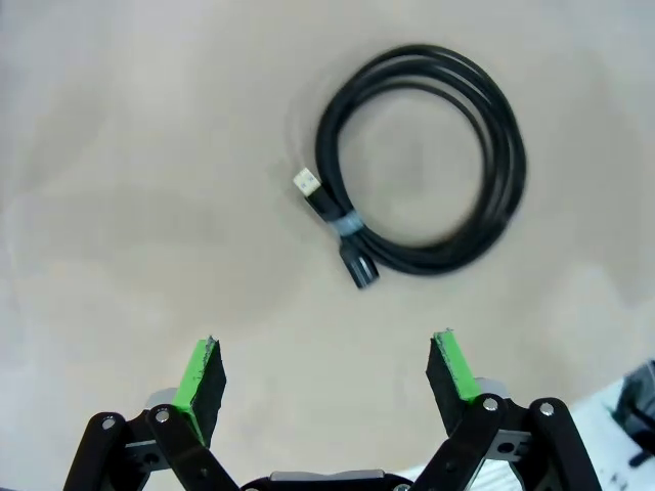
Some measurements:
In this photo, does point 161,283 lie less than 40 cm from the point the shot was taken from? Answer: yes
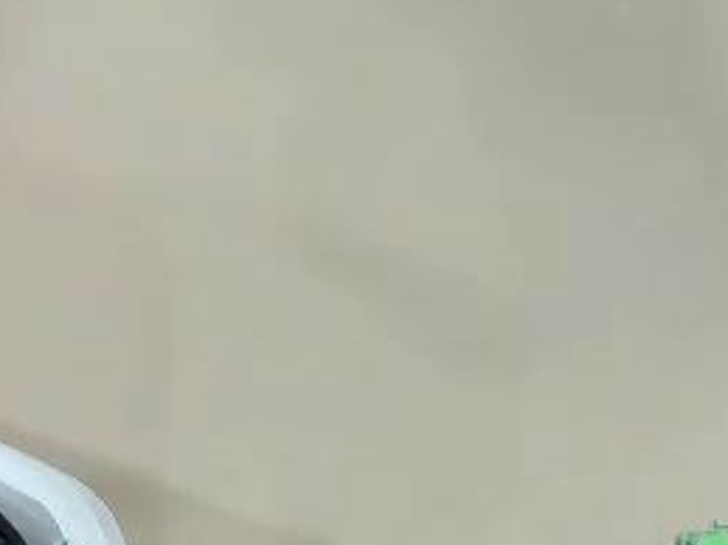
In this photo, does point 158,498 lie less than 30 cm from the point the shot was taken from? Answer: no
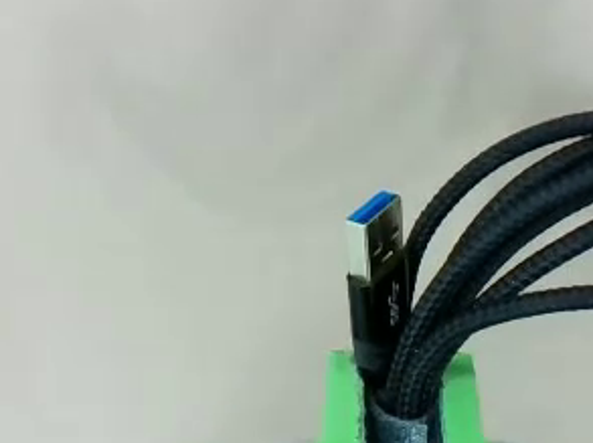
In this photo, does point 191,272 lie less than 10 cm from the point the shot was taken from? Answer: no
